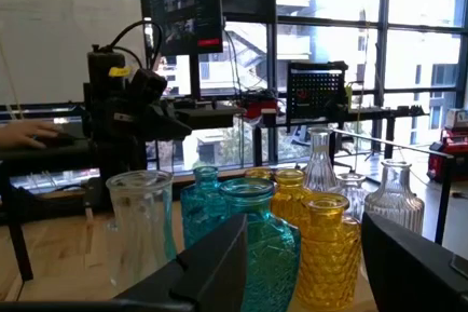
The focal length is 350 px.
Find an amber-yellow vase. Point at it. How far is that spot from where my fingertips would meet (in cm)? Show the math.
Where the fingertips would meet: pixel (306, 227), depth ~ 10.9 cm
Amber-yellow vase: pixel (332, 242), depth ~ 30.2 cm
Ahead = object depth - fingertip depth = 30.2 - 10.9 = 19.3 cm
Right of the fingertips ~ 4.1 cm
Down from the fingertips ~ 4.6 cm
Total distance = sqrt(ahead**2 + right**2 + down**2) = sqrt(19.3**2 + 4.1**2 + 4.6**2) = 20.3 cm
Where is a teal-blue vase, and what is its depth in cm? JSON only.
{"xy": [248, 192], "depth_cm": 27.1}
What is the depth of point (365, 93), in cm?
412.4
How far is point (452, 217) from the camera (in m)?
2.743
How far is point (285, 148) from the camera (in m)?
3.530
